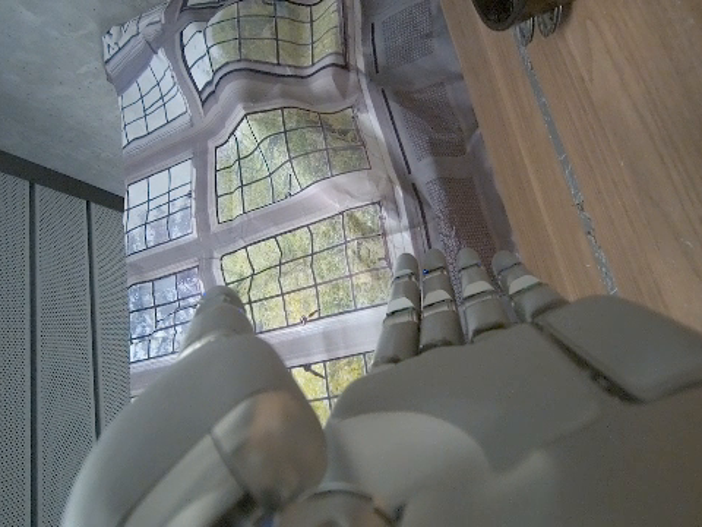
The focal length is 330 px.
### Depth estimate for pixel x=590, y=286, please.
11.9in

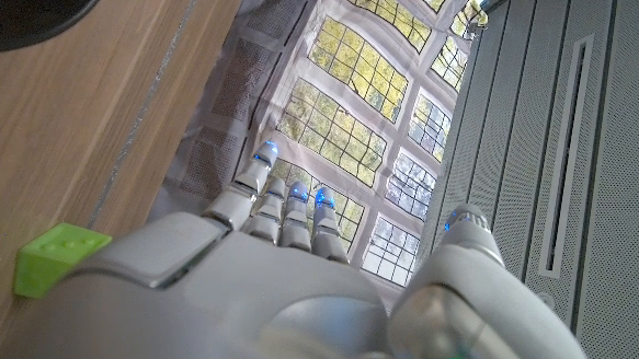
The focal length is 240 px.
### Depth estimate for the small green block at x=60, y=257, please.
10.2in

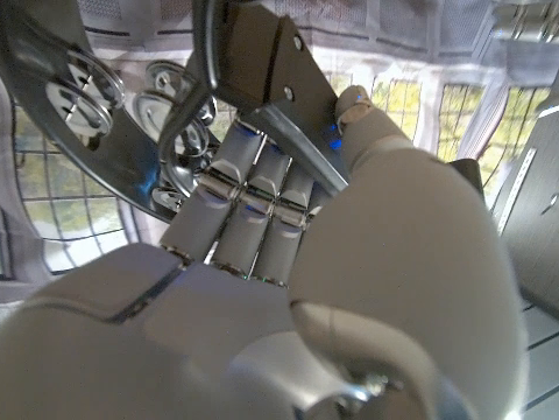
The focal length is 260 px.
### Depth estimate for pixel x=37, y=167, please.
18.6in

